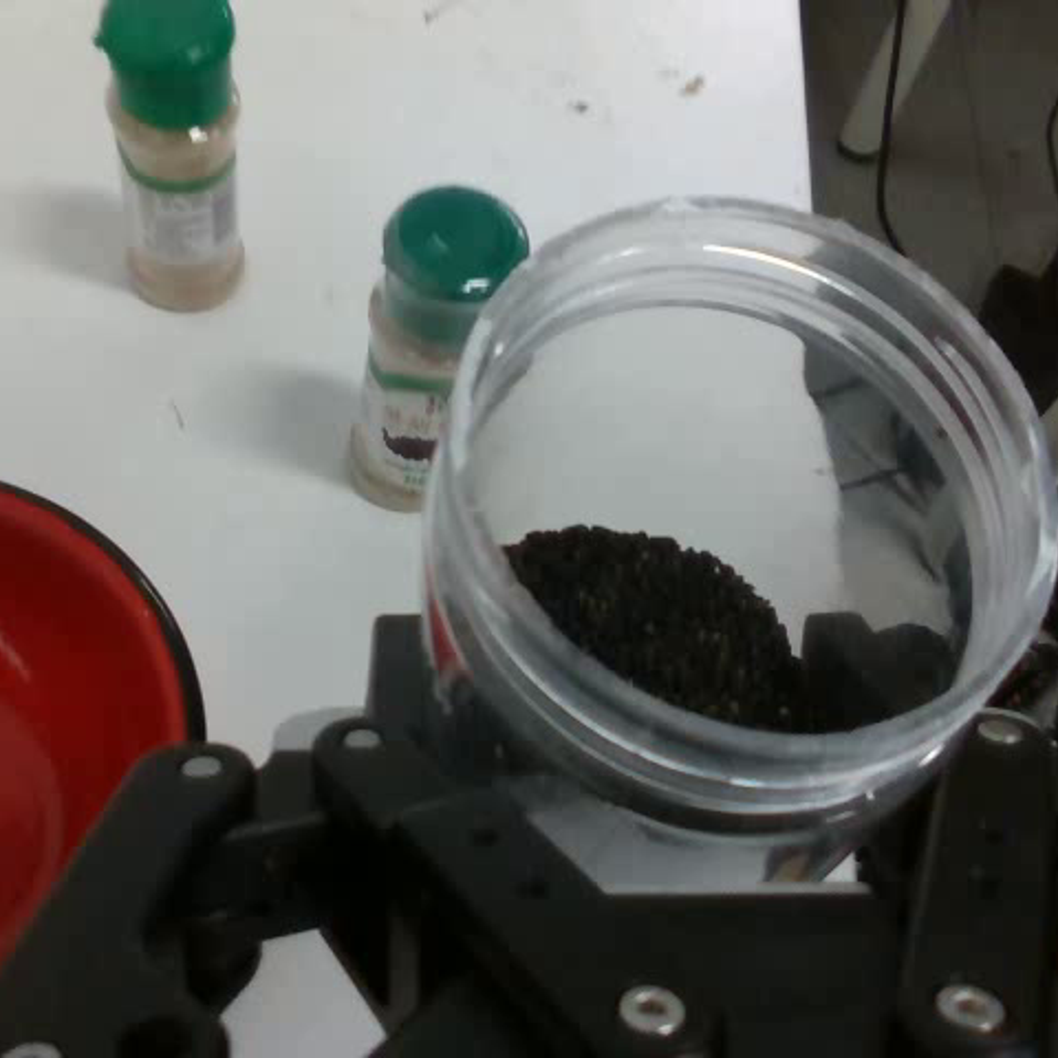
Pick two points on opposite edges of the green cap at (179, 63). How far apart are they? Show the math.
True span ≈ 3.1 cm
Opposite edges: (111, 63), (230, 63)
Span in the image = 230 − 111 = 119 px
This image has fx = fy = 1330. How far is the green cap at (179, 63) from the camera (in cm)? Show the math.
Distance from the camera = focal length × true span ÷ span in the image = 1330 × 3.1 ÷ 119 = 34.6 cm
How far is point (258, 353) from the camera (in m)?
0.436
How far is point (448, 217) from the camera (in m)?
0.334
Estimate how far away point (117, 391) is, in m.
0.423
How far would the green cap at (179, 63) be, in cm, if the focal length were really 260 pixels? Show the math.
Distance from the camera = focal length × true span ÷ span in the image = 260 × 3.1 ÷ 119 = 6.8 cm
